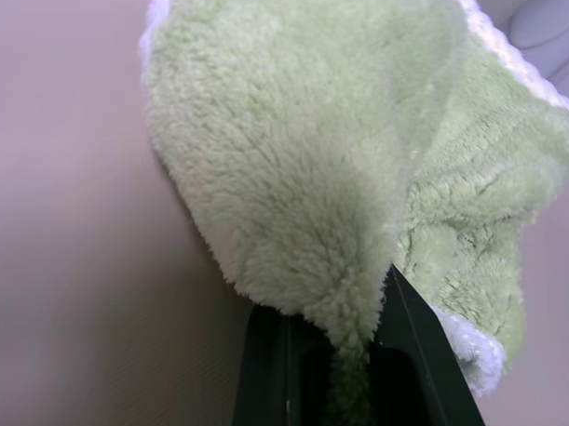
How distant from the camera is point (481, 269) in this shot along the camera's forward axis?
0.099 meters

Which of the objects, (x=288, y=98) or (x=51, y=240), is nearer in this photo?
(x=288, y=98)

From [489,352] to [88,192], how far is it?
0.108 m

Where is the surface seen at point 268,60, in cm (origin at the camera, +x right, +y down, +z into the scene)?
(-0.3, -2.8, 6.7)

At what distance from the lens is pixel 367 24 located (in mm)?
79

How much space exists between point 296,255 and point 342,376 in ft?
0.072

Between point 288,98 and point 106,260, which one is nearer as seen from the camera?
point 288,98

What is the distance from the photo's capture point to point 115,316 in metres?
0.087

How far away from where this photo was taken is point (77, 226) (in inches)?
3.71

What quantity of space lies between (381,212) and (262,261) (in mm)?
22

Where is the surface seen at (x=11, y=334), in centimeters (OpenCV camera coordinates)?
(-5.9, 2.6, 7.9)

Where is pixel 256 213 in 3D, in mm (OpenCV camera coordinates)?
(-5, 0, 64)

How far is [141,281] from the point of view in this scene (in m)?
0.092

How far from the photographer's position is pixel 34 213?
0.092m

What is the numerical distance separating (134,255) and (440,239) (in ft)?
0.264

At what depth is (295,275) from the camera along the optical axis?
61mm

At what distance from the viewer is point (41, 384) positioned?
77 millimetres

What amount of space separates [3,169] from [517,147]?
0.142m

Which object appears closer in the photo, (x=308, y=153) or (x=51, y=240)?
(x=308, y=153)

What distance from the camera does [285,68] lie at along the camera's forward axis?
67mm

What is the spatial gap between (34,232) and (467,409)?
10.0cm
